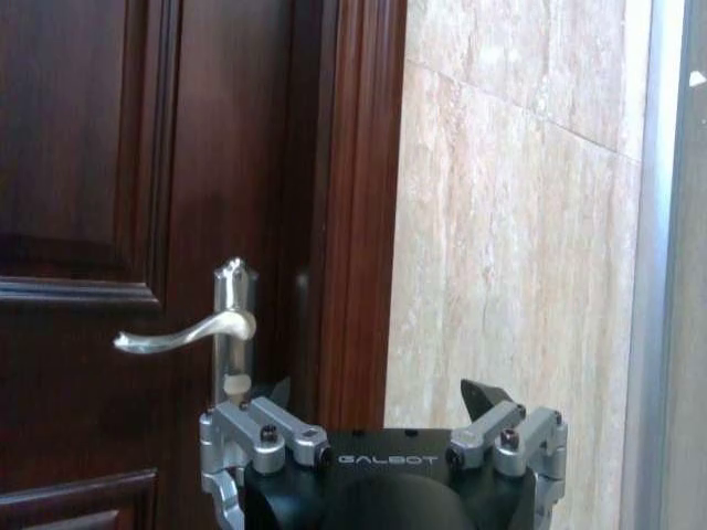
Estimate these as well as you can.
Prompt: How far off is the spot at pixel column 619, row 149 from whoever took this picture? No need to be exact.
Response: 53 cm or so.

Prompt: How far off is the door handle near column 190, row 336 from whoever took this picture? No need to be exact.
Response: 31 cm or so.

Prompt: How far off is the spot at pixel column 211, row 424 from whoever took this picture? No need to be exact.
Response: 14 cm or so.

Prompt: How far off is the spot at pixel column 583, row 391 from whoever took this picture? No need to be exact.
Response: 51 cm or so.

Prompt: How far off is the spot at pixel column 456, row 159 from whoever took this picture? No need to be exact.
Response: 38 cm or so.

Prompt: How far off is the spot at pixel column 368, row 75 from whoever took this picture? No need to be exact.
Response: 32 cm or so.

